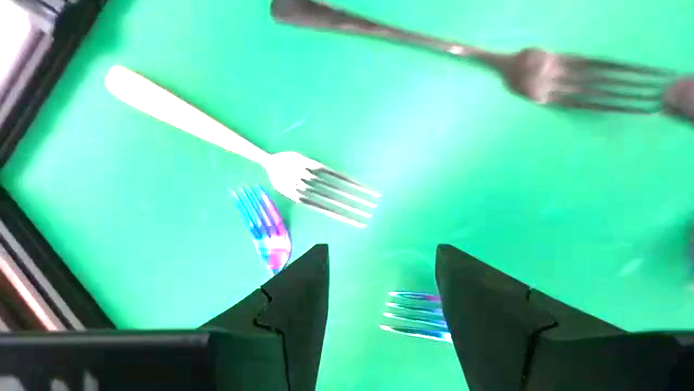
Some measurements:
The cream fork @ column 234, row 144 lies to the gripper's left.
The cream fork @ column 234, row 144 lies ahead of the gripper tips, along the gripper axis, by 5 inches.
